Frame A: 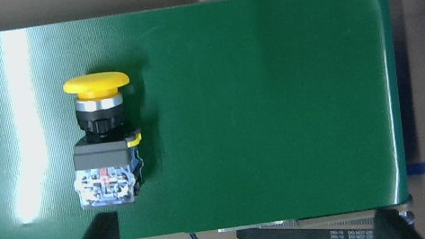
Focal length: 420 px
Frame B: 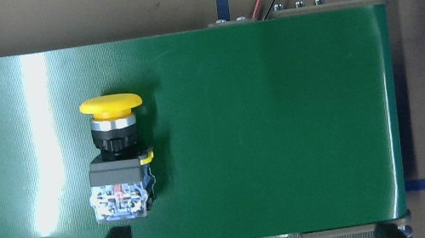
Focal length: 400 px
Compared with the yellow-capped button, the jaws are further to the right in the image.
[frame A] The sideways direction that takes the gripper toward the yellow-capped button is left.
